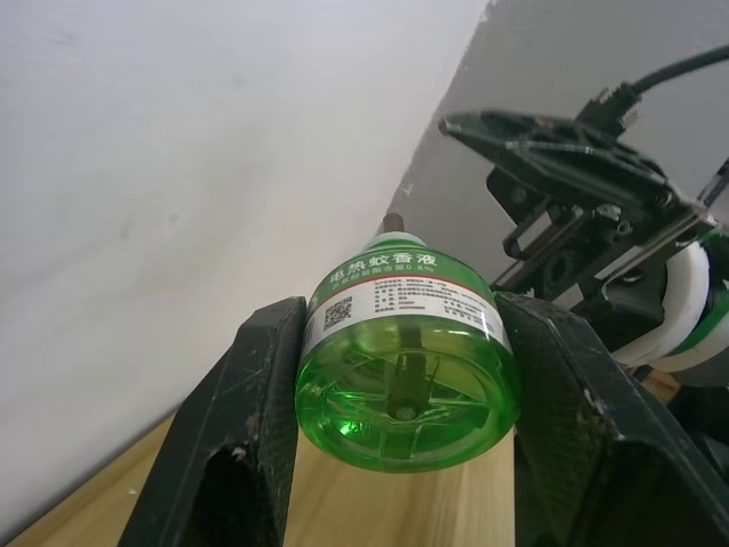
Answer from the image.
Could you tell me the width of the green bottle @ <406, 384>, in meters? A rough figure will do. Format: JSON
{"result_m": 0.04}
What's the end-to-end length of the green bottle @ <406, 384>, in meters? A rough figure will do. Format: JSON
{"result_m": 0.05}
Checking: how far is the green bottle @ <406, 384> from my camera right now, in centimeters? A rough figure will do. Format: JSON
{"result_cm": 8}
